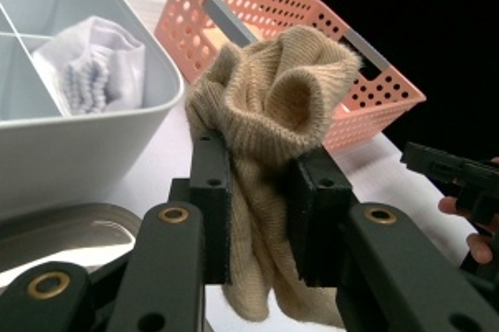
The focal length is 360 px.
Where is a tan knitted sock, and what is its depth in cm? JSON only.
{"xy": [268, 93], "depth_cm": 9.9}
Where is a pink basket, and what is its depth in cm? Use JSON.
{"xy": [270, 7], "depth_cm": 45.6}
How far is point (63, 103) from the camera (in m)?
0.18
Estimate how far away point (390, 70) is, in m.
0.47
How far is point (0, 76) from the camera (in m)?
0.19
